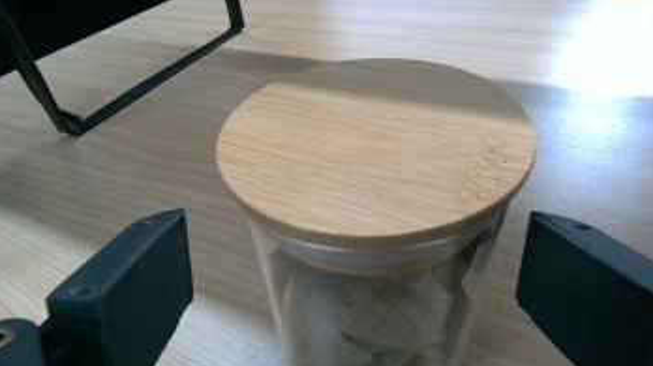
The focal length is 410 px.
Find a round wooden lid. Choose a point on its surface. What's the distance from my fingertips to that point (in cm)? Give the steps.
Where the fingertips would meet: at (349, 231), depth ≈ 11.2 cm
Round wooden lid: at (376, 151), depth ≈ 8.5 cm
Ahead = object depth - fingertip depth = 8.5 - 11.2 = -2.7 cm
Right of the fingertips ≈ 0.3 cm
Down from the fingertips ≈ -1.8 cm
Distance = √(ahead² + right² + down²) = √((-2.7)² + 0.3² + (-1.8)²) = 3.3 cm
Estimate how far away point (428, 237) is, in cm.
7.1
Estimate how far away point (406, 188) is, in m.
0.075
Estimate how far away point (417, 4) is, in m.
0.404
